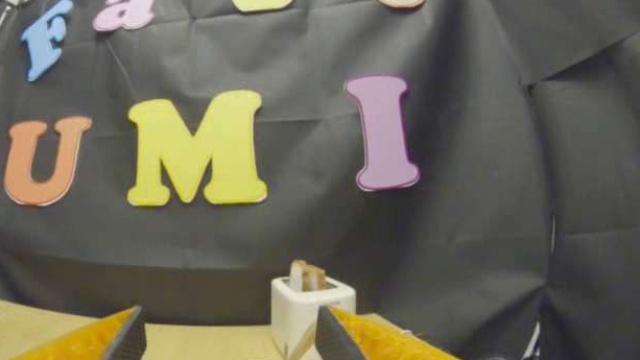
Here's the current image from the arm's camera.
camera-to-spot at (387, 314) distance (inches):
30.4
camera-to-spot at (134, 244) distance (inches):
28.6
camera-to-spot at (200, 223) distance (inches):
29.6
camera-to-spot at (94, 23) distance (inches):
33.6
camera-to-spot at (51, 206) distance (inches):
28.4
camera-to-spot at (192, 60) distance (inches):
33.1
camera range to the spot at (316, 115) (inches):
31.7
